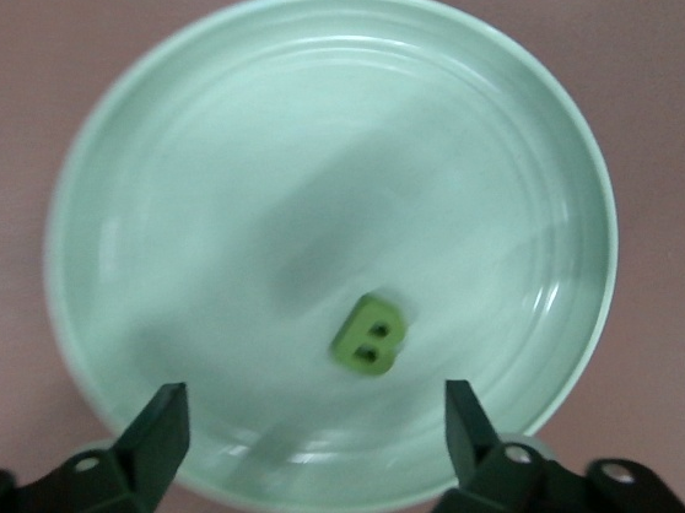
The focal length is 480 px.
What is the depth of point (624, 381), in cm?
21.9
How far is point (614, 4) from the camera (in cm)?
17.2
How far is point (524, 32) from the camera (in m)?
0.173
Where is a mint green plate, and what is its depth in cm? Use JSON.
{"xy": [322, 147], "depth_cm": 17.5}
